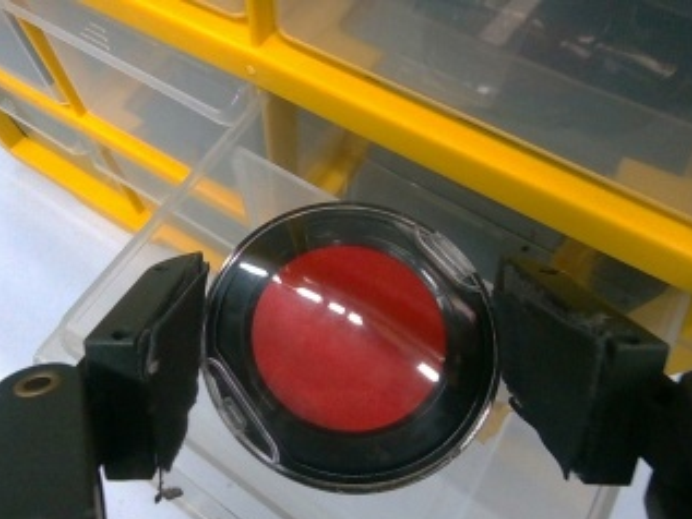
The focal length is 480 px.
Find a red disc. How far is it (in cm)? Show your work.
Location: (348, 317)
Opposite edges: (252, 339), (444, 339)
Span in the image = 444 - 252 = 192 px
Real span ≈ 3.3 cm
Depth = focal length · real span / span in the image = 480 · 3.3 / 192 = 8.2 cm
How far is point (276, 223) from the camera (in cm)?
9.3
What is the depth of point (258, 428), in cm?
7.6
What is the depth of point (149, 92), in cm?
17.6
